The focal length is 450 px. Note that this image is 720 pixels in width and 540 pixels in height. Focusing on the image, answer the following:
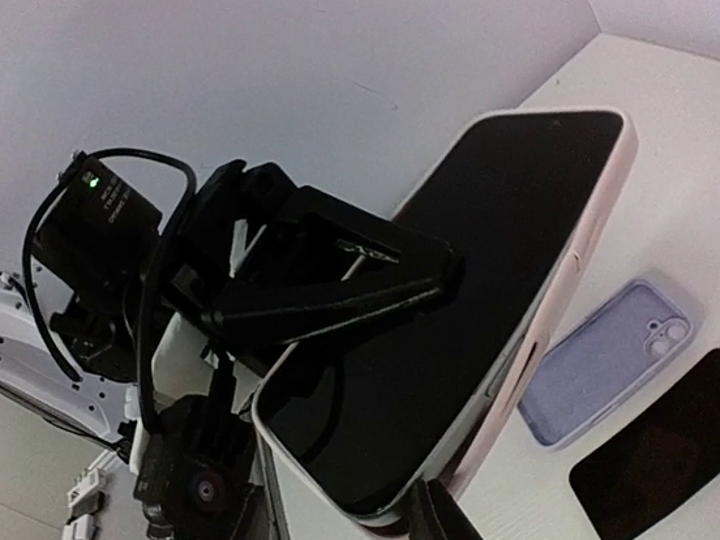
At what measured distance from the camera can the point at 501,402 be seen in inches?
4.01

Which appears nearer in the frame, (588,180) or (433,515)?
(433,515)

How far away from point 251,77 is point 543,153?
0.425 metres

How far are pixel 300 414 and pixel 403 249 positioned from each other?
0.195 feet

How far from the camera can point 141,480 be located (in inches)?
4.99

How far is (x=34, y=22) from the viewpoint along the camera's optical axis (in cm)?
35.6

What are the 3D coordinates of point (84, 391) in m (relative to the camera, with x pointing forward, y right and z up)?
(0.385, -0.279, -0.124)

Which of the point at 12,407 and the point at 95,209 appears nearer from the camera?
the point at 95,209

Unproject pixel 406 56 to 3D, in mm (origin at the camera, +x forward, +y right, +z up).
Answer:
(513, 59, 264)

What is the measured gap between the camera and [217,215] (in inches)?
6.53

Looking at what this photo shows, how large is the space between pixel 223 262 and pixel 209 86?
383 millimetres

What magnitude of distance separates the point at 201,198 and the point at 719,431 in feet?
1.082

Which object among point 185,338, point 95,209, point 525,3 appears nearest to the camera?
point 185,338

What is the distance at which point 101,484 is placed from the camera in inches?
26.52

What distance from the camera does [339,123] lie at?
0.533 m

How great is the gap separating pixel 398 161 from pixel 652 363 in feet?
1.322

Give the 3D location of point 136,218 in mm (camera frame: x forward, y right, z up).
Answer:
(209, -114, 27)

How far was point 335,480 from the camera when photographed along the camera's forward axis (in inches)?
4.24

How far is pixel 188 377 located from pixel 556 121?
167mm

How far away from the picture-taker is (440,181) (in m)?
0.162

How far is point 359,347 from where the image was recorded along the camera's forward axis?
13.5 centimetres

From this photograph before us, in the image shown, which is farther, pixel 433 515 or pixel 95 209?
pixel 95 209

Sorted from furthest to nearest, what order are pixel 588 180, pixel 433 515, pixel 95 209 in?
pixel 95 209 > pixel 588 180 > pixel 433 515
